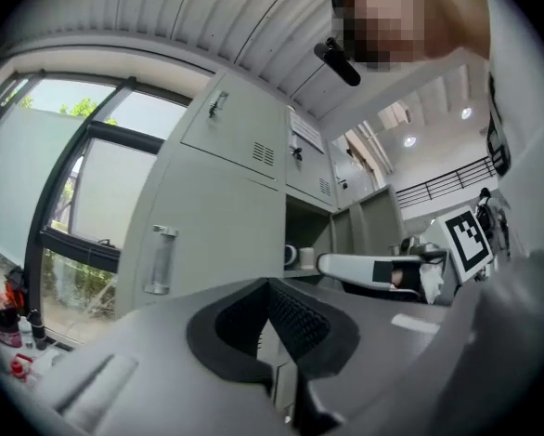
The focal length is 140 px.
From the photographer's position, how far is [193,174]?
249 millimetres

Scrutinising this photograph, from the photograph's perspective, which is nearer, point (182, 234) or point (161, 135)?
point (182, 234)

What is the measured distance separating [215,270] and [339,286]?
0.408m

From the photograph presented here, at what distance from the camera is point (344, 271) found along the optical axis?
12.8 centimetres

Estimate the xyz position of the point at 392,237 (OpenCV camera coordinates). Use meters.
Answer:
(0.301, 0.052, 0.287)

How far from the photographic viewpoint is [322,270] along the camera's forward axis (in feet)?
0.475

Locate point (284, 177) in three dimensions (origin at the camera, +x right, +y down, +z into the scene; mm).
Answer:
(37, -121, 402)

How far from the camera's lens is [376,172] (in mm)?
5370

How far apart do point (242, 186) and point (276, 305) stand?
26.6 cm

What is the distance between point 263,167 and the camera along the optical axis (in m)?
0.361

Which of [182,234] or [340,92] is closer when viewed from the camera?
[182,234]

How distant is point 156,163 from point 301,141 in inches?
19.74

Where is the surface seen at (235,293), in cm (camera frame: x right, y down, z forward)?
(-2.4, 4.9, 8.4)

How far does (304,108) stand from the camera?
1478 mm

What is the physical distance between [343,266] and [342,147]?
283.9cm

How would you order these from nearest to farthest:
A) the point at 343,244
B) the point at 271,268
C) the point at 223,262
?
the point at 223,262
the point at 271,268
the point at 343,244

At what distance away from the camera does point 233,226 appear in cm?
27.7

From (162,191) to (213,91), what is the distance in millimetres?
362

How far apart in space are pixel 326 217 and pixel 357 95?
1.709 m

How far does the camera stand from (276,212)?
35.3cm

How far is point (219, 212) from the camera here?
266 mm

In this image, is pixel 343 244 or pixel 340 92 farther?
pixel 340 92

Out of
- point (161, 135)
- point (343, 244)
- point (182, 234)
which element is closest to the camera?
point (182, 234)
